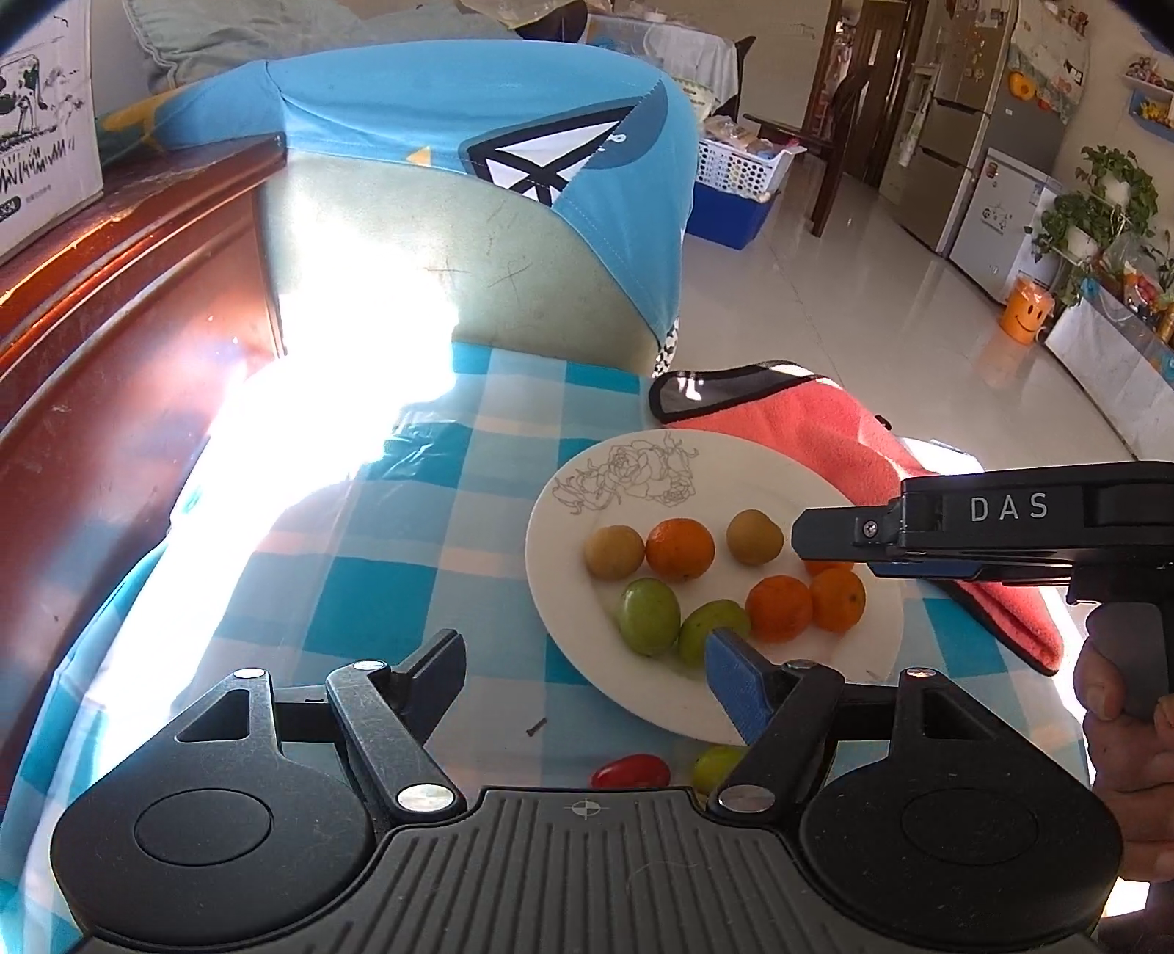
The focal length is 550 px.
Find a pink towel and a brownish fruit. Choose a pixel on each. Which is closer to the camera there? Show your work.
Pink towel: at (813, 422), depth ≈ 36.3 cm
Brownish fruit: at (752, 534), depth ≈ 27.9 cm
Compare the depths: 27.9 < 36.3
Closer to the camera: brownish fruit
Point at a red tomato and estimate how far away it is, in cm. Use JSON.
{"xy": [633, 770], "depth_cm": 19.4}
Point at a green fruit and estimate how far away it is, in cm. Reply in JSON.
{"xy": [715, 610], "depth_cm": 23.8}
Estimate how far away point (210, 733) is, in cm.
7.2
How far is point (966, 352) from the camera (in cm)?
149.6
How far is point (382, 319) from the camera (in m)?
0.394
